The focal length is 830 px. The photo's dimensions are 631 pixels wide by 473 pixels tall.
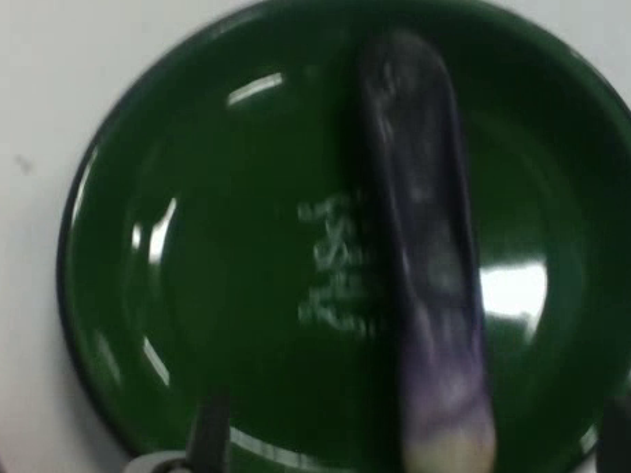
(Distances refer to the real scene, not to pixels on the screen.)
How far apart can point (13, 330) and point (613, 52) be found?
27.2 cm

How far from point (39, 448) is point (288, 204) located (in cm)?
13.5

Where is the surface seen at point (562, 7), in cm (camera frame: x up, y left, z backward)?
(9.9, -10.6, -37.1)

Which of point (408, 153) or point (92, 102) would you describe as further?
point (92, 102)

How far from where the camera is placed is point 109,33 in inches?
15.00

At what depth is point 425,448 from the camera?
10.91 inches

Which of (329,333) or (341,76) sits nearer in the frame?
(329,333)

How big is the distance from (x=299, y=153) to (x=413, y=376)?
11.0cm

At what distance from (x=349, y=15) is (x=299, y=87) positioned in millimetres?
36

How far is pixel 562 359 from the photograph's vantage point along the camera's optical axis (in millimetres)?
307

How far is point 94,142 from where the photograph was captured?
12.71 inches

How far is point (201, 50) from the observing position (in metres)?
0.34

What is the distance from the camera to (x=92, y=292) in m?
0.31

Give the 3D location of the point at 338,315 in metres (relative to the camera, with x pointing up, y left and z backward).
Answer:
(-0.030, -0.009, -0.319)

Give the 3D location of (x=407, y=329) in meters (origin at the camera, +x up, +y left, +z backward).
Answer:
(-0.033, -0.033, -0.295)

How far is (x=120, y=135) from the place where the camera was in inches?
12.95

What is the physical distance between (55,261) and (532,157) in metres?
0.20

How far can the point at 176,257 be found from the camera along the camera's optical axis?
0.33 m

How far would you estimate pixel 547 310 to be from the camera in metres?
0.32

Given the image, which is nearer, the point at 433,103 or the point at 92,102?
the point at 433,103
